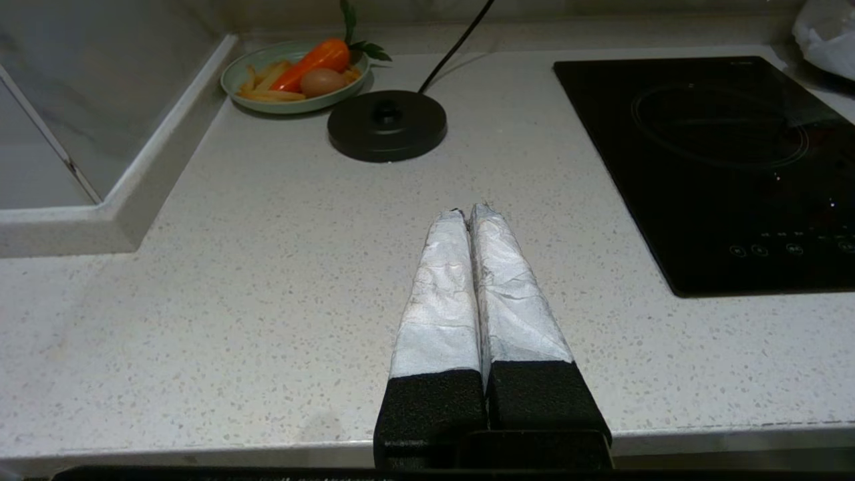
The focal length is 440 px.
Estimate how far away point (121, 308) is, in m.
0.338
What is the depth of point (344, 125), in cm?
49.5
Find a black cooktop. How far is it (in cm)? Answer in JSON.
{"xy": [725, 147], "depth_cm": 46.8}
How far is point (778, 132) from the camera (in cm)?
48.8
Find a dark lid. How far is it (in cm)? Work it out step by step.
Location: (387, 122)
Edge pixels: (328, 131), (445, 121)
Apparent size = √((445 - 328)² + (131 - 121)²) = 117 px
Physical size ≈ 13.4 cm
Depth = focal length · physical size / apparent size = 440 · 13.4 / 117 = 50.4 cm
